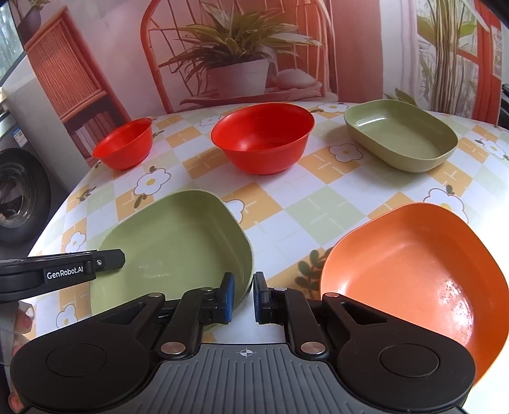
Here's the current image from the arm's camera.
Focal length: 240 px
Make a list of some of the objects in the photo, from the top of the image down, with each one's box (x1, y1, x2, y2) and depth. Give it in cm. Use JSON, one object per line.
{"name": "red bowl", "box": [211, 103, 315, 175], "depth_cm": 30.1}
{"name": "red bowl", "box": [93, 118, 153, 171], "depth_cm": 31.3}

